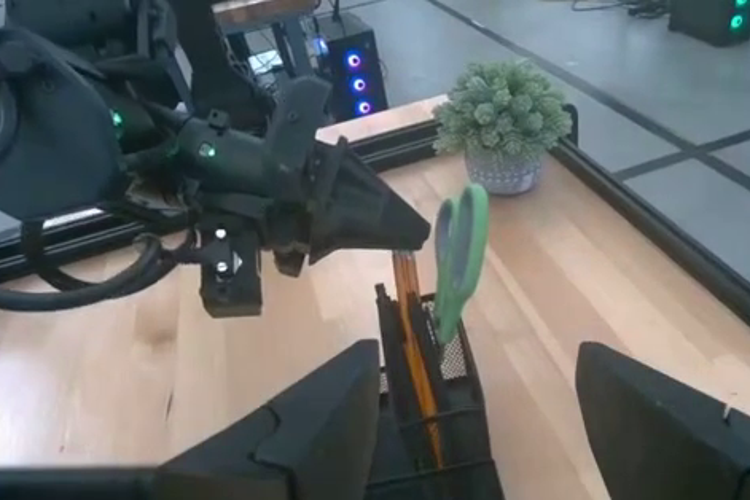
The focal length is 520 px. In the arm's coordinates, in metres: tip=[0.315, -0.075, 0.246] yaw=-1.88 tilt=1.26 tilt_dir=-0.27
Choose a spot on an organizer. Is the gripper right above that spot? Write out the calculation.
Organizer: at (430, 397)
Going straight down, the gripper lands: below the picture
Error right in the picture ≈ -0.042 m
Error up in the picture ≈ 0.150 m
Picture right, in the arm's axes = (cos(yaw), sin(yaw)) = (cos(-1.88), sin(-1.88)) = (-0.304, -0.953)
Picture up, in the arm's axes = (-sin(yaw), cos(yaw)) = (0.953, -0.304)
Move = error right · picture right + error up · picture up = -0.042 · (-0.304, -0.953) + 0.150 · (0.953, -0.304) = (0.156, -0.006) m
New position = tip + move = (0.315, -0.075) + (0.156, -0.006) = (0.471, -0.081) m
Length of the move = √(0.156² + (-0.006)²) = 0.156 m
Lined up (within 0.02 m)? 0.156 ≥ 0.02, so no
